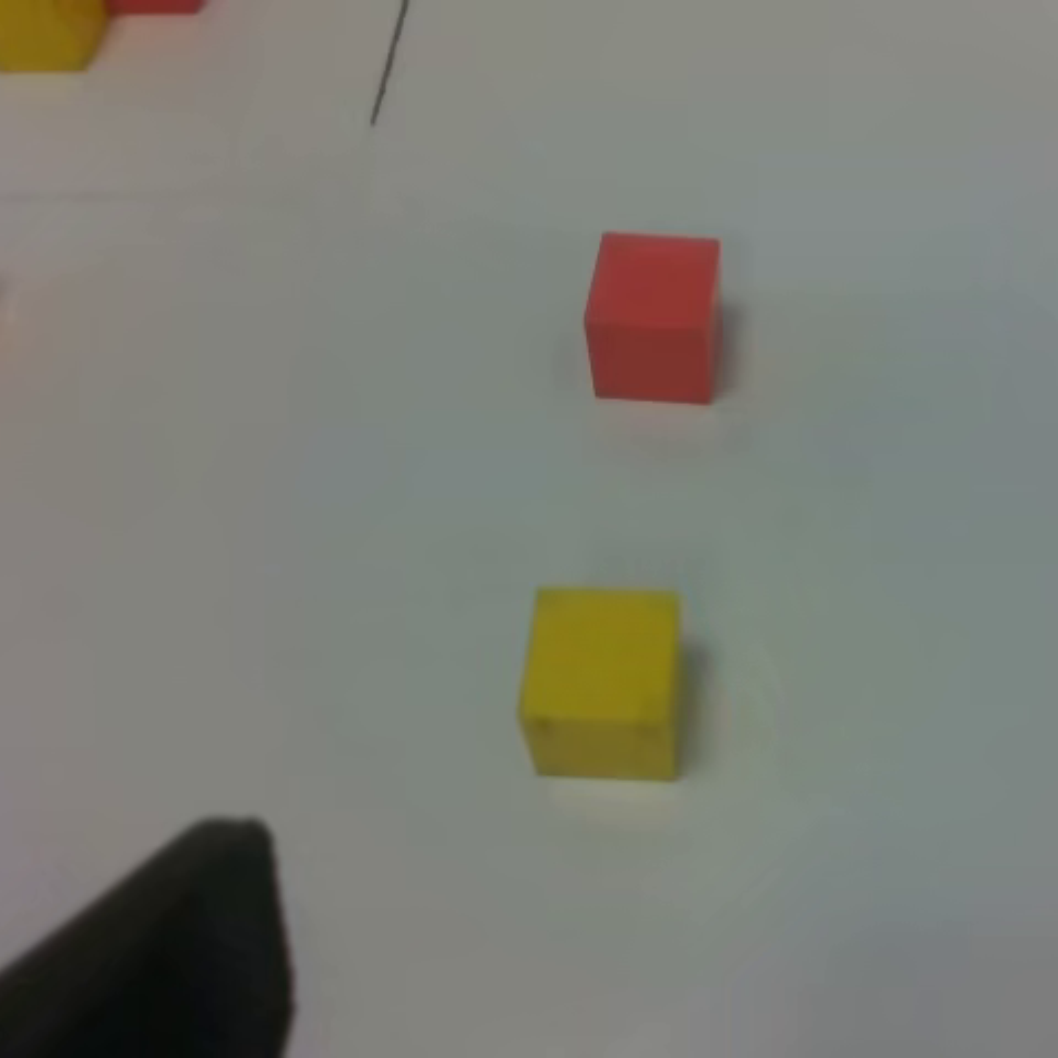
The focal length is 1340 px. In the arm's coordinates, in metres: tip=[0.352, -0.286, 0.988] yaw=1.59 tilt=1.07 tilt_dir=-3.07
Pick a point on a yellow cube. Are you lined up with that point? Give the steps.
Yellow cube: at (602, 655)
Spot straight below the gripper: below the image
Error right in the image ≈ -0.036 m
Error up in the image ≈ 0.151 m
Image right, in the arm's axes = (cos(yaw), sin(yaw)) = (cos(1.59), sin(1.59)) = (-0.019, 1.000)
Image up, in the arm's axes = (-sin(yaw), cos(yaw)) = (-1.000, -0.019)
Move = error right × image right + error up × image up = -0.036 × (-0.019, 1.000) + 0.151 × (-1.000, -0.019) = (-0.150, -0.039) m
Target = tip + move = (0.352, -0.286) + (-0.150, -0.039) = (0.202, -0.325) m
Length of the move = √((-0.150)² + (-0.039)²) = 0.155 m
Lined up (within 0.02 m)? 0.155 ≥ 0.02, so no
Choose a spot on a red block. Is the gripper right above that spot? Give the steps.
Red block: at (651, 314)
Spot straight below the gripper: below the image
Error right in the image ≈ -0.023 m
Error up in the image ≈ 0.277 m
Image right, in the arm's axes = (cos(yaw), sin(yaw)) = (cos(1.59), sin(1.59)) = (-0.019, 1.000)
Image up, in the arm's axes = (-sin(yaw), cos(yaw)) = (-1.000, -0.019)
Move = error right × image right + error up × image up = -0.023 × (-0.019, 1.000) + 0.277 × (-1.000, -0.019) = (-0.277, -0.028) m
Target = tip + move = (0.352, -0.286) + (-0.277, -0.028) = (0.075, -0.314) m
Length of the move = √((-0.277)² + (-0.028)²) = 0.278 m
Lined up (within 0.02 m)? 0.278 ≥ 0.02, so no
